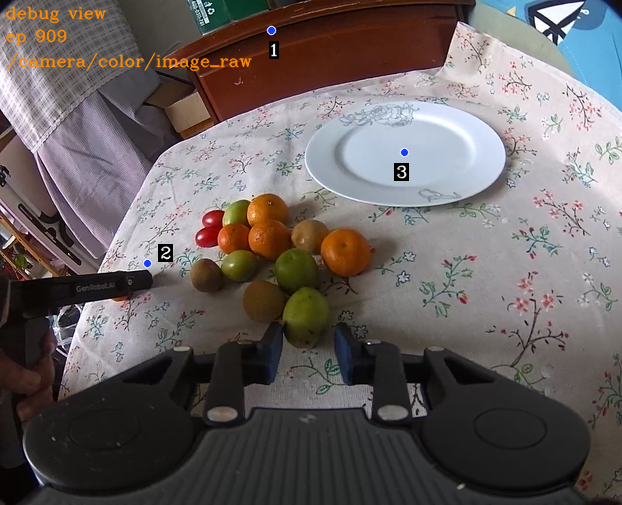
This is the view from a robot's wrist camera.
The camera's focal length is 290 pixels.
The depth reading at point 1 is 322 millimetres.
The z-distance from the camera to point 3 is 265 millimetres.
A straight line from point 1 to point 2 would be 365 millimetres long.
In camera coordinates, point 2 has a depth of 280 millimetres.
